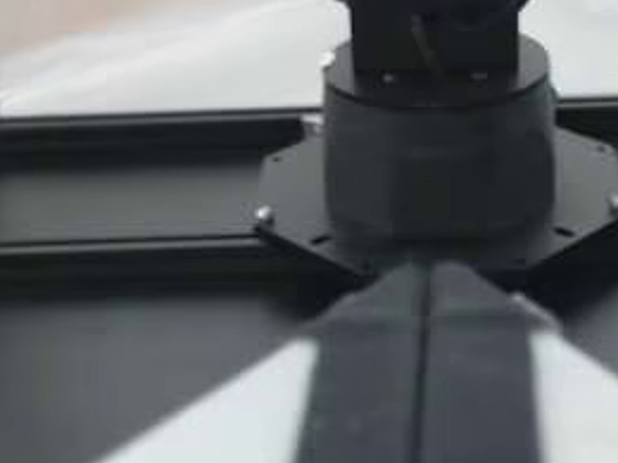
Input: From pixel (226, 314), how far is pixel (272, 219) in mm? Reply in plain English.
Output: The actual distance between pixel (226, 314) and pixel (272, 219) is close to 63 mm.
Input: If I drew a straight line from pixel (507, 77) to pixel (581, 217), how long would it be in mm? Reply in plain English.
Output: The distance separating pixel (507, 77) and pixel (581, 217) is roughly 91 mm.
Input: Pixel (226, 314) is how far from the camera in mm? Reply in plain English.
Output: Judging by eye, pixel (226, 314) is 781 mm from the camera.
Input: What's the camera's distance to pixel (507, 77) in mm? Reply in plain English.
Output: The distance from the camera to pixel (507, 77) comes out to 750 mm.
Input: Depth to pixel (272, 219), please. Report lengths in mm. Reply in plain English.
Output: Pixel (272, 219) has a depth from the camera of 814 mm.
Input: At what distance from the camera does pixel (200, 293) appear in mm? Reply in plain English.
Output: The scene depth at pixel (200, 293) is 804 mm.
